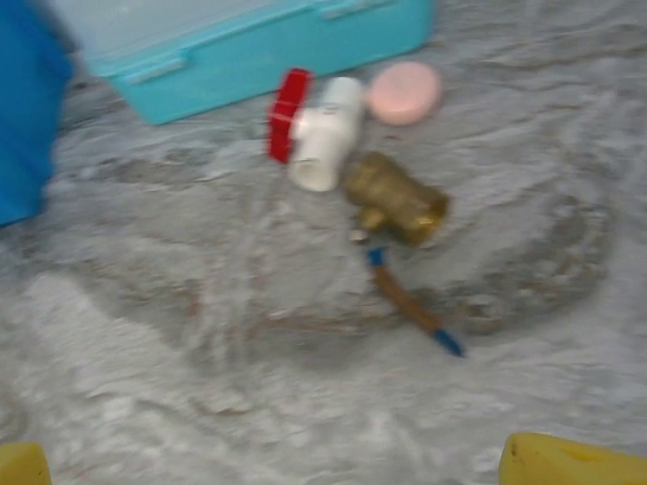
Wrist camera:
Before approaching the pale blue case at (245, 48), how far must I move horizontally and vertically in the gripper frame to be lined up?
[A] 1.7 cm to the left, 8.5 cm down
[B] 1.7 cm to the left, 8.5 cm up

B

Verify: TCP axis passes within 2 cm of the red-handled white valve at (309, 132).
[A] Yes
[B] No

B

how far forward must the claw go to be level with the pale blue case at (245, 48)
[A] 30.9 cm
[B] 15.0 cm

A

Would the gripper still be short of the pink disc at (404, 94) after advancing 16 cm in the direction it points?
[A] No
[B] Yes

B

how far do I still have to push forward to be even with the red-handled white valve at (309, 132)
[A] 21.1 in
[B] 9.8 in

B

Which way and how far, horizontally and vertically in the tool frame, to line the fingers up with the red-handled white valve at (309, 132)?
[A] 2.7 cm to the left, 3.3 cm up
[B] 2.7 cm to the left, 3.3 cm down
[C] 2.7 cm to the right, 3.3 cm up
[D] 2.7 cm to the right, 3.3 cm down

C

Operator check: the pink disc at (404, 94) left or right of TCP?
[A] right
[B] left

A

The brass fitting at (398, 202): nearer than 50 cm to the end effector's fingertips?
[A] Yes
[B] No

A

